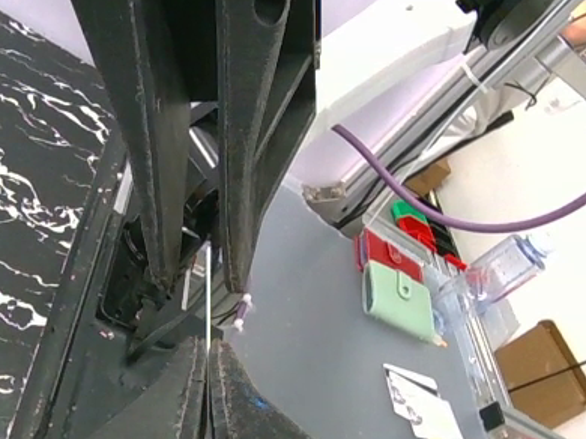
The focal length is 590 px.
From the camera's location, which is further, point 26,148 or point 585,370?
point 585,370

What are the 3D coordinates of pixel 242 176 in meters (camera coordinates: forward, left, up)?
(0.168, 0.014, 0.012)

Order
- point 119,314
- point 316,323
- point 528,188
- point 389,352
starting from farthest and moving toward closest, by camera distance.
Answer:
point 528,188 > point 389,352 > point 316,323 > point 119,314

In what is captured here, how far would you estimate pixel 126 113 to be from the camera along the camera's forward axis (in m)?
0.167

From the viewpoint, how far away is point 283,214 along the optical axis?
74.0 cm

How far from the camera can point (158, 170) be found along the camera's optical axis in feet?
0.558

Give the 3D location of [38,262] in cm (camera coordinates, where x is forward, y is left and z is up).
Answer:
(43.3, 19.6, -3.2)

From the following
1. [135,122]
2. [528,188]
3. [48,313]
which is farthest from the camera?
[528,188]

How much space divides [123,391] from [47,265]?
0.384ft

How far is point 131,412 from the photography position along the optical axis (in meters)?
0.089

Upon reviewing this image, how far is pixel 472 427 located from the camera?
698 mm

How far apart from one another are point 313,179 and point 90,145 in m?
0.340

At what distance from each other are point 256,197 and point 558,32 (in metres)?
0.621

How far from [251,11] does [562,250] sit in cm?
291.6

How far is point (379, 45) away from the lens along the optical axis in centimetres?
46.4

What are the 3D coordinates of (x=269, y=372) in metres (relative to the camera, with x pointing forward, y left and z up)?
(0.528, 0.021, -0.139)

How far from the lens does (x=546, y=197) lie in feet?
10.439

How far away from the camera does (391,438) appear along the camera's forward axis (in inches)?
22.86

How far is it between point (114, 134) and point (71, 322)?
0.860ft

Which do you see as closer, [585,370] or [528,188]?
[585,370]

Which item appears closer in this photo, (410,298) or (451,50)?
(451,50)

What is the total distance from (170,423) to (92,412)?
33.6 centimetres

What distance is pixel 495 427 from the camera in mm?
713
